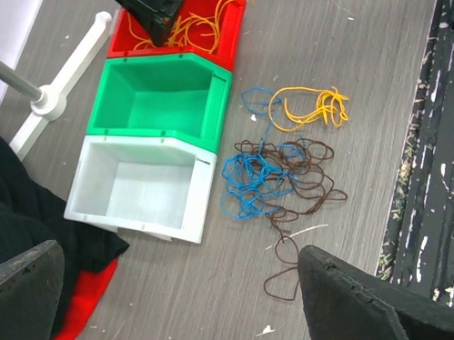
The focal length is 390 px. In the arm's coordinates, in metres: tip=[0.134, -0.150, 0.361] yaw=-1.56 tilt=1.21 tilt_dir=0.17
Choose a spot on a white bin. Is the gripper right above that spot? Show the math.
White bin: at (141, 186)
Going straight down, the gripper lands at: (300, 301)
Offset right in the image ≈ -0.214 m
Offset up in the image ≈ 0.170 m
Image right, in the arm's axes = (cos(yaw), sin(yaw)) = (cos(-1.56), sin(-1.56)) = (0.011, -1.000)
Image up, in the arm's axes = (-sin(yaw), cos(yaw)) = (1.000, 0.011)
Move = offset right × image right + offset up × image up = -0.214 × (0.011, -1.000) + 0.170 × (1.000, 0.011) = (0.168, 0.216) m
Target = tip + move = (0.134, -0.150) + (0.168, 0.216) = (0.302, 0.066) m
Distance to move = √(0.168² + 0.216²) = 0.274 m
Lined up (within 0.02 m)? 0.274 ≥ 0.02, so no
